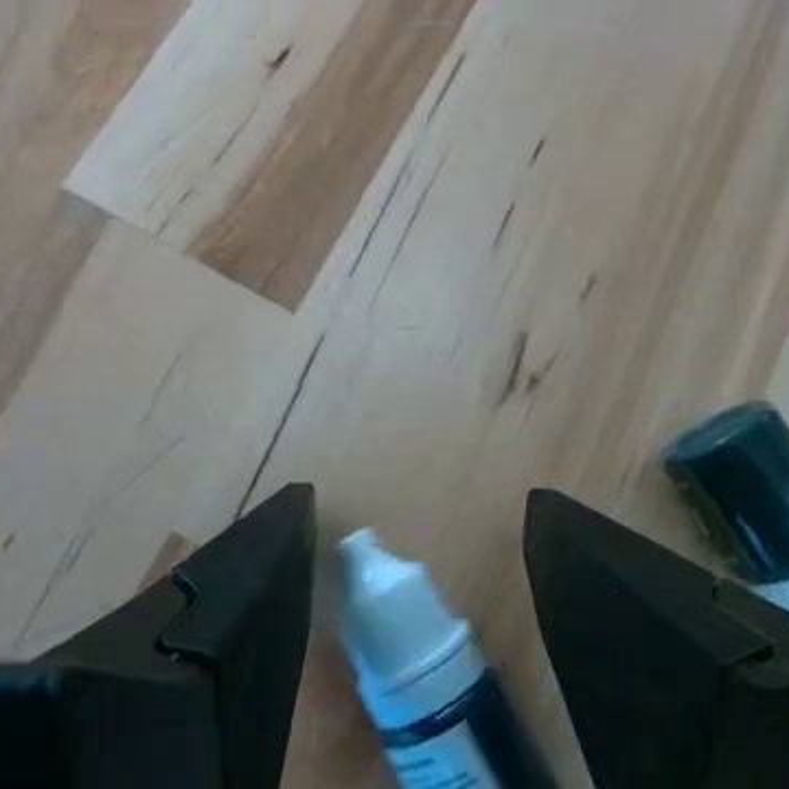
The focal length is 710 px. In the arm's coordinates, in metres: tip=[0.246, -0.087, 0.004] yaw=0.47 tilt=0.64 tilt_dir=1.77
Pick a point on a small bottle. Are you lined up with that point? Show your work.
Small bottle: at (456, 741)
Going straight down, the gripper lands at: (425, 526)
Error right in the image ≈ 0.001 m
Error up in the image ≈ -0.030 m
Image right, in the arm's axes = (cos(yaw), sin(yaw)) = (cos(0.47), sin(0.47)) = (0.892, 0.453)
Image up, in the arm's axes = (-sin(yaw), cos(yaw)) = (-0.453, 0.892)
Move = error right × image right + error up × image up = 0.001 × (0.892, 0.453) + (-0.030) × (-0.453, 0.892) = (0.014, -0.026) m
Goal = tip + move = (0.246, -0.087) + (0.014, -0.026) = (0.260, -0.113) m
Length of the move = √(0.014² + (-0.026)²) = 0.030 m
Lined up (within 0.02 m)? 0.030 ≥ 0.02, so no
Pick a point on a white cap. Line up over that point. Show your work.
White cap: at (402, 632)
Going straight down, the gripper lands at: (425, 526)
Error right in the image ≈ -0.007 m
Error up in the image ≈ -0.016 m
Image right, in the arm's axes = (cos(yaw), sin(yaw)) = (cos(0.47), sin(0.47)) = (0.892, 0.453)
Image up, in the arm's axes = (-sin(yaw), cos(yaw)) = (-0.453, 0.892)
Move = error right × image right + error up × image up = -0.007 × (0.892, 0.453) + (-0.016) × (-0.453, 0.892) = (0.001, -0.017) m
Goal = tip + move = (0.246, -0.087) + (0.001, -0.017) = (0.247, -0.104) m
Length of the move = √(0.001² + (-0.017)²) = 0.017 m
Already lined up (within 0.02 m)? 0.017 < 0.02, so yes
